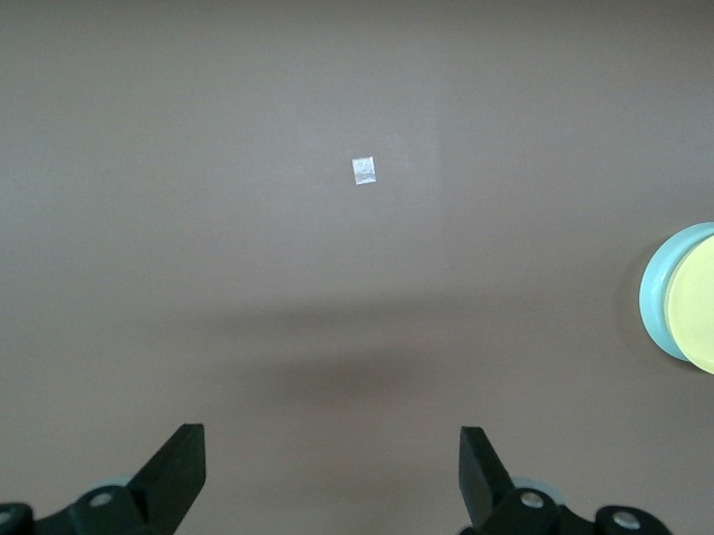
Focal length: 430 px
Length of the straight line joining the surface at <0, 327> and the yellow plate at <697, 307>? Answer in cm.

83.0 cm

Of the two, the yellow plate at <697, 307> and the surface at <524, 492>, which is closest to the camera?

the surface at <524, 492>

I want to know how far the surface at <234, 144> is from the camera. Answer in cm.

50.2 cm

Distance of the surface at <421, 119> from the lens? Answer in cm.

50.6 cm

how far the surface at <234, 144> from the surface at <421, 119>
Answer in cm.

21.9 cm

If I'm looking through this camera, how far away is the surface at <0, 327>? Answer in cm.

51.7 cm

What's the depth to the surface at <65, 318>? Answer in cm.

51.8 cm

